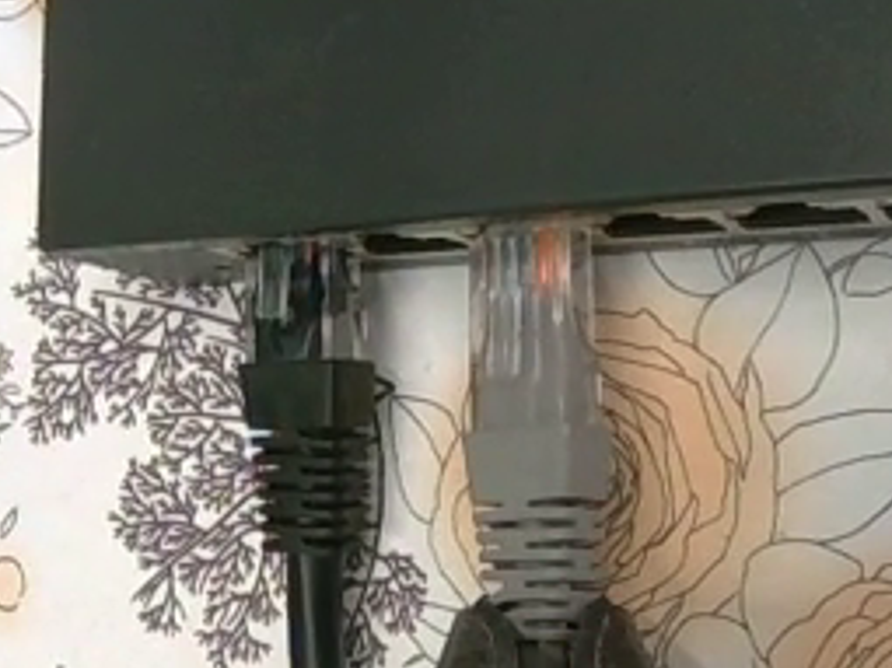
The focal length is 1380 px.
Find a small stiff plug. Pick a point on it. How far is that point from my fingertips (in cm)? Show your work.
Where the fingertips would meet: pixel (555, 643), depth ≈ 14.9 cm
Small stiff plug: pixel (540, 452), depth ≈ 14.1 cm
Ahead = object depth - fingertip depth = 14.1 - 14.9 = -0.8 cm
Right of the fingertips ≈ -0.1 cm
Down from the fingertips ≈ -2.1 cm
Straight-line distance = sqrt(ahead^2 + right^2 + down^2) = sqrt((-0.8)^2 + (-0.1)^2 + (-2.1)^2) = 2.2 cm
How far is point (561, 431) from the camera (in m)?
0.141
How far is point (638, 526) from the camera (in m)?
0.152
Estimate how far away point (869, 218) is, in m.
0.130
